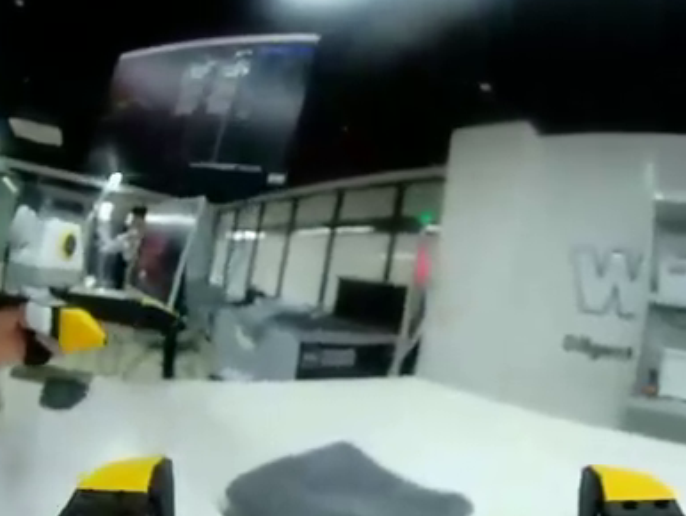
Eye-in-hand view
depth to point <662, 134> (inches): 81.0
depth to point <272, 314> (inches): 103.3
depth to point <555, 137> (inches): 106.7
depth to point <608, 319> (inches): 84.7
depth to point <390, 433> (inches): 25.5
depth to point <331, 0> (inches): 90.6
